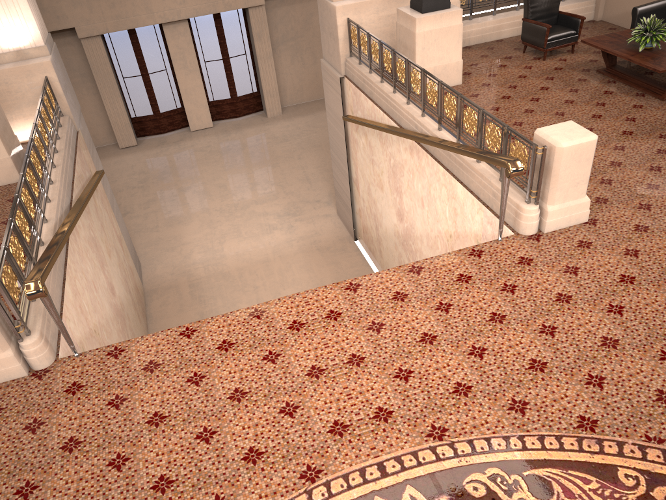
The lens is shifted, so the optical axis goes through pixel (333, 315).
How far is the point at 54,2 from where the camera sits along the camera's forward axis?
12635mm

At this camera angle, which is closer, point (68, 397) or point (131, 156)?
point (68, 397)

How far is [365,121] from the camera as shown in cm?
779

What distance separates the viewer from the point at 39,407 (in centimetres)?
410

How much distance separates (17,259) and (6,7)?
15.4ft

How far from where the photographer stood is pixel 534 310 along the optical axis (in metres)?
4.35

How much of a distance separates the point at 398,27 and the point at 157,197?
701cm

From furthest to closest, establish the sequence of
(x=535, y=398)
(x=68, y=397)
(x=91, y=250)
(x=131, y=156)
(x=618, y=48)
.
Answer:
(x=131, y=156), (x=618, y=48), (x=91, y=250), (x=68, y=397), (x=535, y=398)

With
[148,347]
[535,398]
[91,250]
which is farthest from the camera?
[91,250]

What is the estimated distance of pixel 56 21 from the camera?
42.2 feet

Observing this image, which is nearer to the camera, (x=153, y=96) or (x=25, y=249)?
(x=25, y=249)

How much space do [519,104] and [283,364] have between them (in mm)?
5136

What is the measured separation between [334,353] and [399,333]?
51 centimetres

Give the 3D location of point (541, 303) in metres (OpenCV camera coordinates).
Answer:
(1.60, -0.09, 4.40)

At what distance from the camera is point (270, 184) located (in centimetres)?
1273

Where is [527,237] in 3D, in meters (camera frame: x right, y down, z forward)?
(1.73, -0.70, 5.08)

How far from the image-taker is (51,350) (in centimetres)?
445

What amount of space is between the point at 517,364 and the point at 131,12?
519 inches

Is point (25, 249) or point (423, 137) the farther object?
point (423, 137)

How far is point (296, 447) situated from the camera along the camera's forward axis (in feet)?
11.9

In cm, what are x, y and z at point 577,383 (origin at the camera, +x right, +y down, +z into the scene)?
(161, 44, 377)

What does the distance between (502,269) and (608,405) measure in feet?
5.00

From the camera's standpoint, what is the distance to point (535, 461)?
11.1ft
